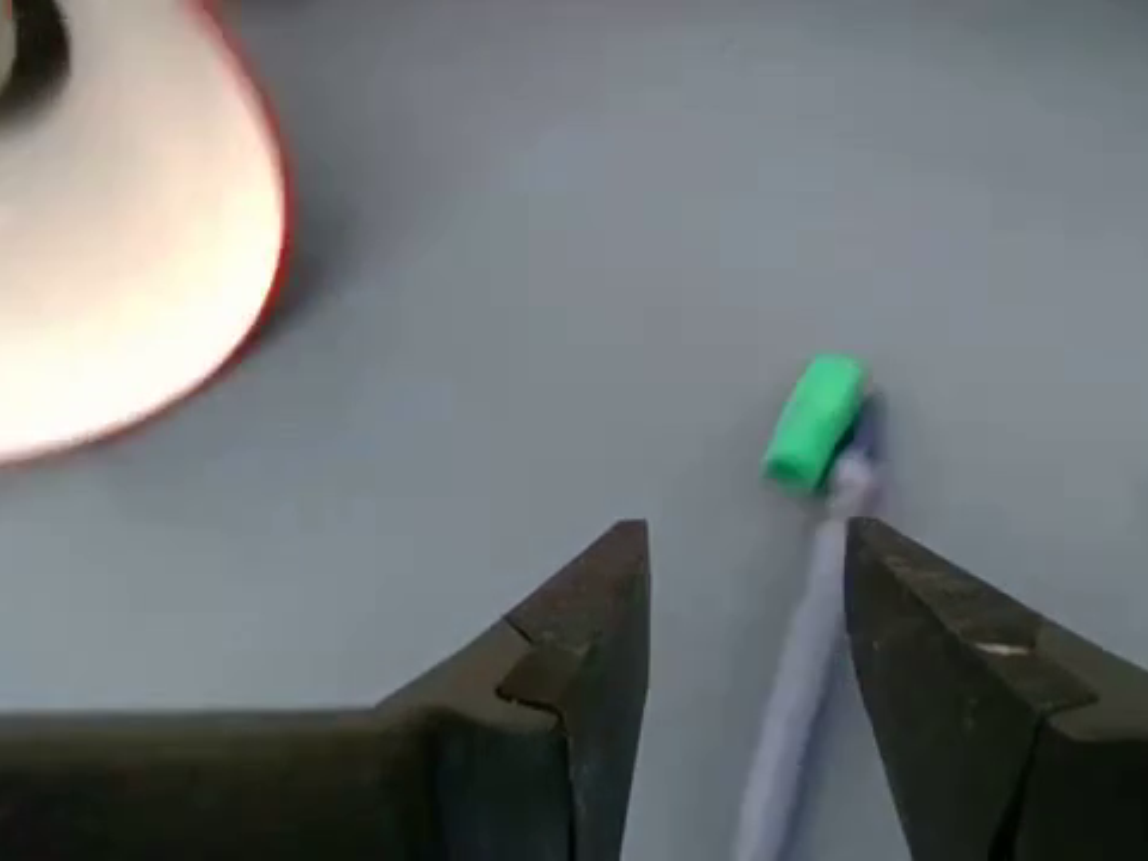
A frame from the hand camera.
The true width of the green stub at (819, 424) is 1.1 cm.
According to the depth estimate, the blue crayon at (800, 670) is 12.8 cm from the camera.
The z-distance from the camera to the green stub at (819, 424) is 12.7 cm.
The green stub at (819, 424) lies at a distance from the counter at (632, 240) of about 5.4 cm.
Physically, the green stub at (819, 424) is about 2.4 cm in length.
